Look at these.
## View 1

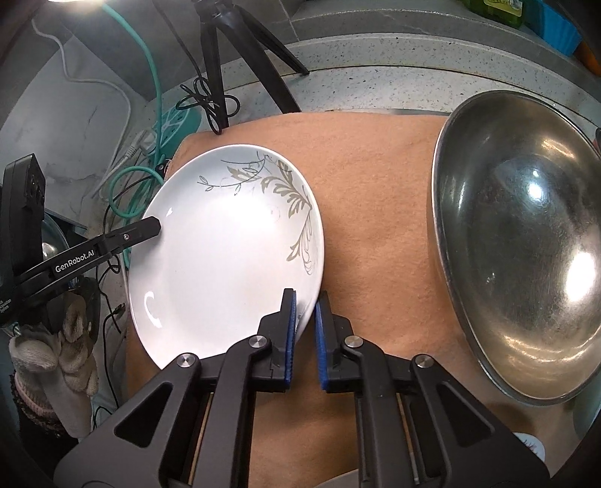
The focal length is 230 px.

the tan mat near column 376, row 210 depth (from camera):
5.7 inches.
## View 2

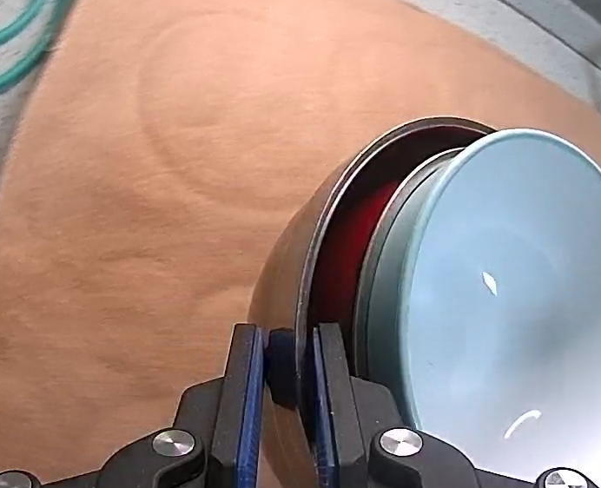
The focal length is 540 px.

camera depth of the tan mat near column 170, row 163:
9.7 inches.
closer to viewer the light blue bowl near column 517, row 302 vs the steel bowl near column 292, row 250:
The steel bowl.
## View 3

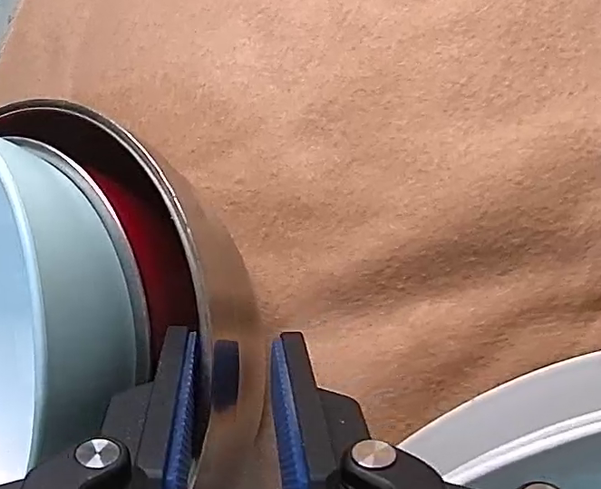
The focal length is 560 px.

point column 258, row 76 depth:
7.6 inches.
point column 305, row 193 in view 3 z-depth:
7.1 inches.
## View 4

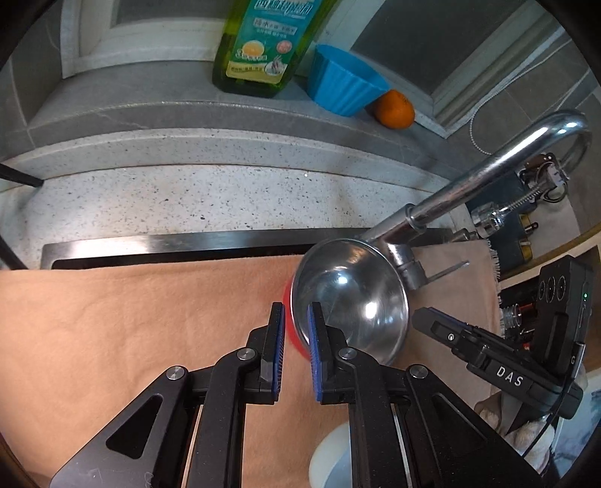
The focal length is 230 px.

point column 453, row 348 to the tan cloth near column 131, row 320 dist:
9.6 inches.
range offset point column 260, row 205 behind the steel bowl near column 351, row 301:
3.4 inches.
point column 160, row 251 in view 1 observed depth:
7.1 inches.
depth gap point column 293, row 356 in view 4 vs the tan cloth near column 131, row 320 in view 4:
1.6 inches.
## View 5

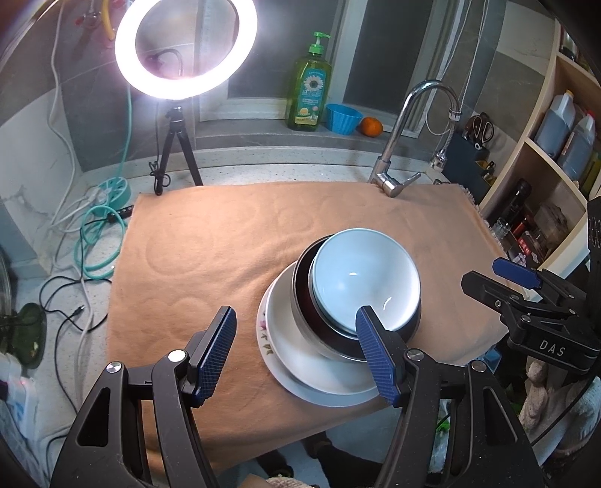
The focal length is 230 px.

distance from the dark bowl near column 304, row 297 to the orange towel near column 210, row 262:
7.4 inches.
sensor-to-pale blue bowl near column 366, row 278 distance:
9.2 inches.
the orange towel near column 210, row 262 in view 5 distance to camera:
12.8 inches.
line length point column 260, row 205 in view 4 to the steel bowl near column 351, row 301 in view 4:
6.1 inches.
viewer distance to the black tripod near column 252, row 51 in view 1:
5.8 inches.
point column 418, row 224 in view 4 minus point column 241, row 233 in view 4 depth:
-1.4 inches.
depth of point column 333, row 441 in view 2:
3.3 inches.
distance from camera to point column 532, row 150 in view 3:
6.0 inches.
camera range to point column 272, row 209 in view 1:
6.4 inches.
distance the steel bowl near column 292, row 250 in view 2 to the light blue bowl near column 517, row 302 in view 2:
3.0 inches.
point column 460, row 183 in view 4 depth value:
6.2 inches.
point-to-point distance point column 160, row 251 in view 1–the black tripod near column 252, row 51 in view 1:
7.6 inches.
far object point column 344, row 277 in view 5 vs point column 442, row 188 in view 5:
Point column 442, row 188 in view 5.
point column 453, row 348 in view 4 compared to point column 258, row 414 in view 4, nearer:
Point column 453, row 348 in view 4.
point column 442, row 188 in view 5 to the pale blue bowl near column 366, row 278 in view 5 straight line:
22.1 inches.
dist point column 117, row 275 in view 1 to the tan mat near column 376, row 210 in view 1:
14.7 inches.
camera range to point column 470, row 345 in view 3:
6.1 inches.
